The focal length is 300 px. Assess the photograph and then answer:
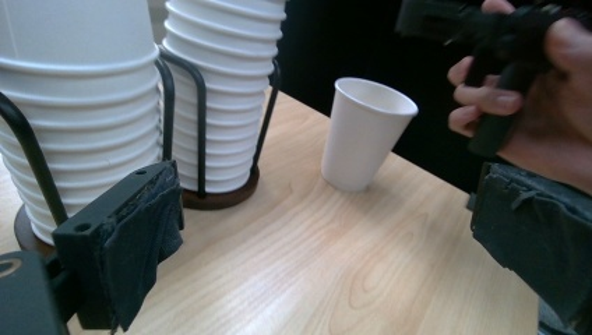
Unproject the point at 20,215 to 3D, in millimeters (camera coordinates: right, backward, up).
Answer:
(-197, -215, -35)

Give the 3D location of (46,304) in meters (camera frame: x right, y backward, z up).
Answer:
(-0.039, -0.048, -0.022)

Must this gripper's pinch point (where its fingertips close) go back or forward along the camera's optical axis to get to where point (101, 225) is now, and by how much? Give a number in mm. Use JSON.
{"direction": "back", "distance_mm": 51}

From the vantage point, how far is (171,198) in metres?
0.083

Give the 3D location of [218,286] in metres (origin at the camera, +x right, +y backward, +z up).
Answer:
(-0.055, -0.220, -0.088)

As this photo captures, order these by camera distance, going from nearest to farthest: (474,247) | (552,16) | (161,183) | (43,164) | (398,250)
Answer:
1. (161,183)
2. (43,164)
3. (552,16)
4. (398,250)
5. (474,247)

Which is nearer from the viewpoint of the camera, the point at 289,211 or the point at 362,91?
the point at 289,211

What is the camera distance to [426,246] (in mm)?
311

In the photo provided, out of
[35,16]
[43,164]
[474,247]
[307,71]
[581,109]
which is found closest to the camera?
[35,16]

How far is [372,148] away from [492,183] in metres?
0.236

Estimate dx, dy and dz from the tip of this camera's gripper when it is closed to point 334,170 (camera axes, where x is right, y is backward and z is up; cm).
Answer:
(3.5, -23.6, 0.2)

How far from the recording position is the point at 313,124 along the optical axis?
48.2 centimetres

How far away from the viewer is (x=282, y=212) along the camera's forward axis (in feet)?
0.984

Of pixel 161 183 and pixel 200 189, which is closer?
pixel 161 183

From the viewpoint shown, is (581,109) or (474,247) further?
(474,247)

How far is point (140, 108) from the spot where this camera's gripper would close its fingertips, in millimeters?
124

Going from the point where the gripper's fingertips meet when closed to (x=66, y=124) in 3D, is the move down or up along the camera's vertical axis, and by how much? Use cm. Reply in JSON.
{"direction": "up", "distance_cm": 2.7}

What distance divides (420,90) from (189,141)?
1.015 metres

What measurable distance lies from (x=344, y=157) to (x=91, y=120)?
23.8 cm

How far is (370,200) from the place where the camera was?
353mm

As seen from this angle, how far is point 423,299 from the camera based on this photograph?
0.254m

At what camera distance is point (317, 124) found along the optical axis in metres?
0.486

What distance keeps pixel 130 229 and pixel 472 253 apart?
34.7 cm

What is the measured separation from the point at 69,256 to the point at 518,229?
0.101 m

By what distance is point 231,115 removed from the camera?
0.240 meters

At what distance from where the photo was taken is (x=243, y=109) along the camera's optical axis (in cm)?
24.3

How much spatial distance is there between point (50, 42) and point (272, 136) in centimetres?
30.0
